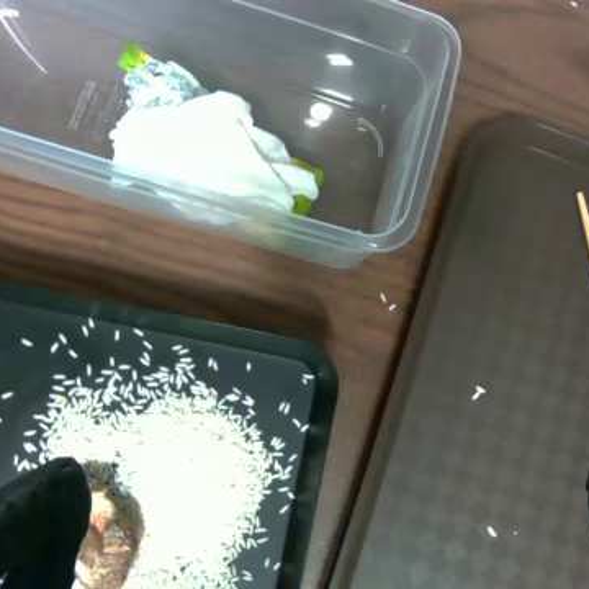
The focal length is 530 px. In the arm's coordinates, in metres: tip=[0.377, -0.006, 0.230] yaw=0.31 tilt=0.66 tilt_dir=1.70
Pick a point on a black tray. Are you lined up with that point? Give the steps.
Black tray: pixel (311, 377)
Spot straight below the gripper: (284, 423)
Offset right in the image ≈ 0.016 m
Offset up in the image ≈ 0.028 m
Image right, in the arm's axes = (cos(yaw), sin(yaw)) = (cos(0.31), sin(0.31)) = (0.952, 0.305)
Image up, in the arm's axes = (-sin(yaw), cos(yaw)) = (-0.305, 0.952)
Move = offset right × image right + offset up × image up = 0.016 × (0.952, 0.305) + 0.028 × (-0.305, 0.952) = (0.007, 0.032) m
Goal = tip + move = (0.377, -0.006) + (0.007, 0.032) = (0.384, 0.026) m
Distance to move = √(0.007² + 0.032²) = 0.033 m
Lined up (within 0.02 m)? 0.033 ≥ 0.02, so no
